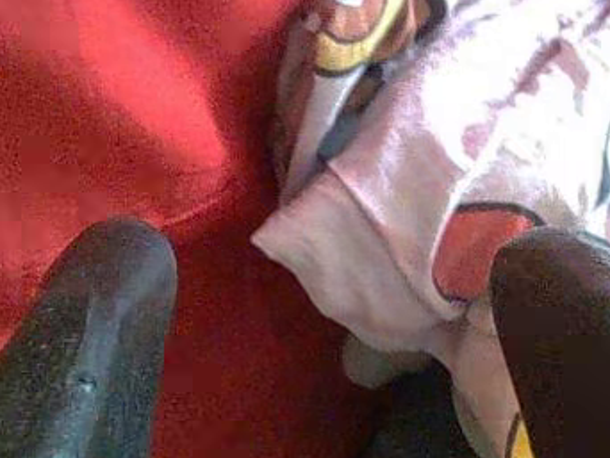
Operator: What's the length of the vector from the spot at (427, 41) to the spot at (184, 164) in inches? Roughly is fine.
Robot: 6 inches
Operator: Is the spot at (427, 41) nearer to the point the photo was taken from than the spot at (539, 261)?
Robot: No
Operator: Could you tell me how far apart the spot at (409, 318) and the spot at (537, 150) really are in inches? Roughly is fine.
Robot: 4 inches
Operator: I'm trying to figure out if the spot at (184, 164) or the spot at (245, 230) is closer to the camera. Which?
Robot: The spot at (184, 164)
